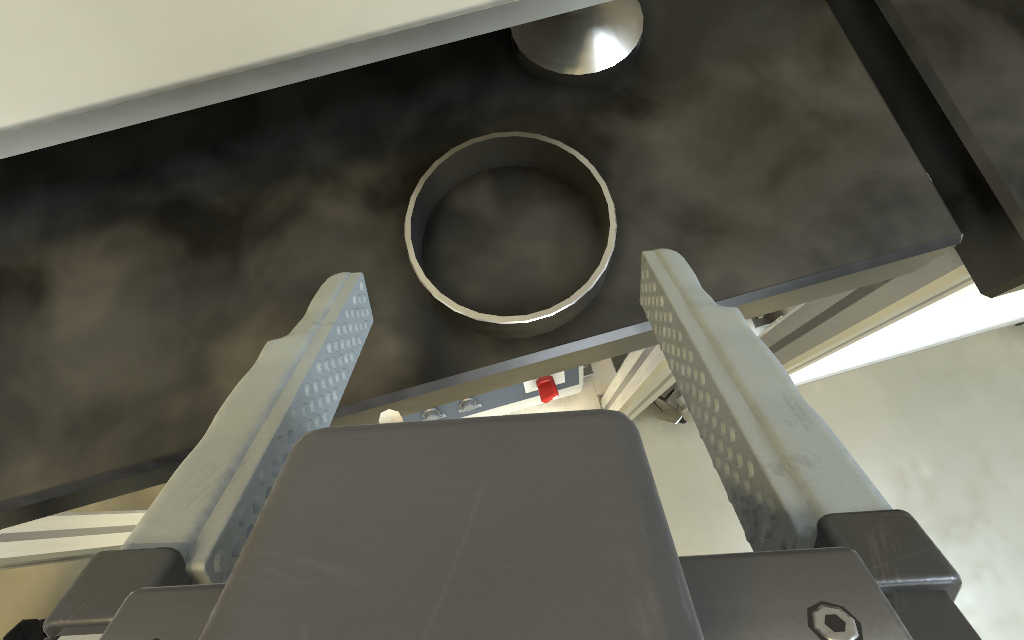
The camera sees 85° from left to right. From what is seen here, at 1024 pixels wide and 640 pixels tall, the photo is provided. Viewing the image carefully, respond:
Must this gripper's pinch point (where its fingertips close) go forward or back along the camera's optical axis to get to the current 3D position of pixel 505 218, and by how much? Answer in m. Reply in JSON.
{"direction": "forward", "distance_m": 0.060}

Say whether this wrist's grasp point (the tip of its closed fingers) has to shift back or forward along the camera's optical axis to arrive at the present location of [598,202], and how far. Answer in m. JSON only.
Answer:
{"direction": "forward", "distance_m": 0.050}

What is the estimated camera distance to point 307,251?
8.99 inches

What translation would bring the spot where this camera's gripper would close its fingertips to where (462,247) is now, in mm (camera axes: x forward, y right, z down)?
(57, -17, -19)

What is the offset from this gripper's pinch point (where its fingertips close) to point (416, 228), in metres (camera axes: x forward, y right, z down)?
(0.049, -0.034, -0.025)

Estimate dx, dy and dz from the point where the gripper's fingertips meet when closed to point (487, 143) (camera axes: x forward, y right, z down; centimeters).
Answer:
(5.1, -0.7, -5.9)

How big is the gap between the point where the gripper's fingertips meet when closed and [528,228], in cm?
6.5

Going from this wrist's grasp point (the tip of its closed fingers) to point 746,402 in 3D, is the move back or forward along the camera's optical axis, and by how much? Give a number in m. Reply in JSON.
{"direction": "back", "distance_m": 0.069}

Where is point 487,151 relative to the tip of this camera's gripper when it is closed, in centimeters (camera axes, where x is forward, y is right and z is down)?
(5.5, -0.7, -5.7)

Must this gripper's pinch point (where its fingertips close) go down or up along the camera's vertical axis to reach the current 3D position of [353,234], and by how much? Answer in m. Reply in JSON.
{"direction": "up", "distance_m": 0.025}

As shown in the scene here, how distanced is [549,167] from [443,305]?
76 mm

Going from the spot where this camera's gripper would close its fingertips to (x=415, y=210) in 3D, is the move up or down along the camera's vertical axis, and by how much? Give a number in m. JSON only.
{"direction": "up", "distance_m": 0.031}

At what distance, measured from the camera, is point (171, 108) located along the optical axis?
0.180 metres

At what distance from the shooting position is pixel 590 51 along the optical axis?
0.235m

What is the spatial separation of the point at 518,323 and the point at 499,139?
75 millimetres

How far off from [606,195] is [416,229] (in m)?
0.073

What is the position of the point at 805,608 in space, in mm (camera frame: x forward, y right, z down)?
(55, 29, 28)

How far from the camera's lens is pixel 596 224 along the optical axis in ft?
0.740

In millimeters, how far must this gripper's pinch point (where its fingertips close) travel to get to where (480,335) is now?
49

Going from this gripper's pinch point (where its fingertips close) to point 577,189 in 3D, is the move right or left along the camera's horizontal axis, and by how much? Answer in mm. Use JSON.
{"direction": "right", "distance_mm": 29}
